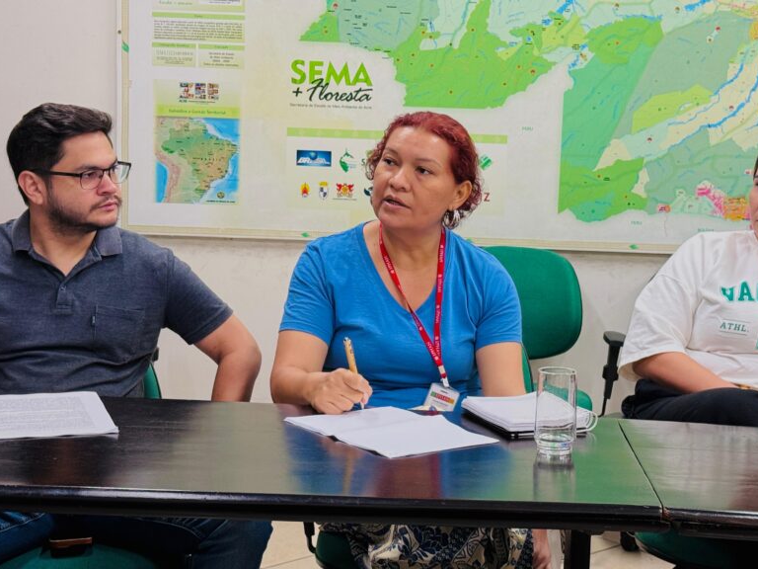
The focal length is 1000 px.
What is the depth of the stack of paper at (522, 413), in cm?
189.9
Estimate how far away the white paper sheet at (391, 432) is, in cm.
179.8
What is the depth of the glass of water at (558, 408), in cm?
169.7
